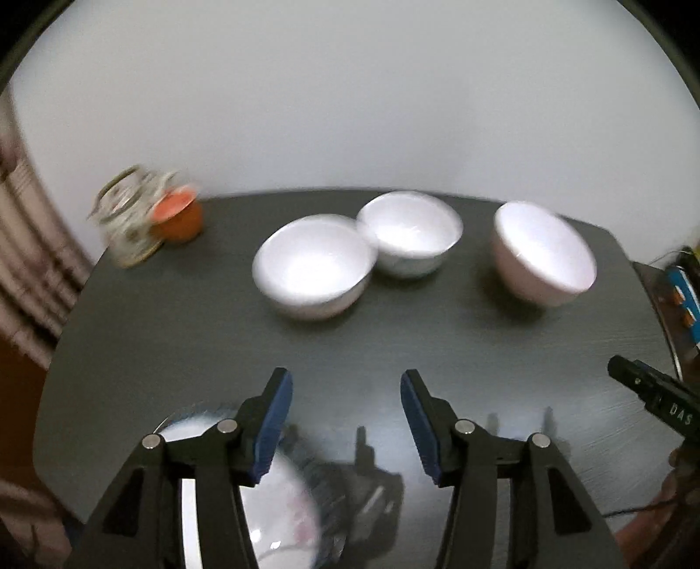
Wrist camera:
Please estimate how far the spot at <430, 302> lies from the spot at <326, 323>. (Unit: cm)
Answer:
Roughly 11.7 cm.
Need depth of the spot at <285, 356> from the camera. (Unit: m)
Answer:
0.255 m or so.
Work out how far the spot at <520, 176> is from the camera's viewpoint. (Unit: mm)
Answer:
Around 361 mm.
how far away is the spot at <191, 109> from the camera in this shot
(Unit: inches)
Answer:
Around 11.6 in.
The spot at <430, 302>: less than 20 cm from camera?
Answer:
No.
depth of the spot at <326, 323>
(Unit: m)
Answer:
Maybe 0.275 m.
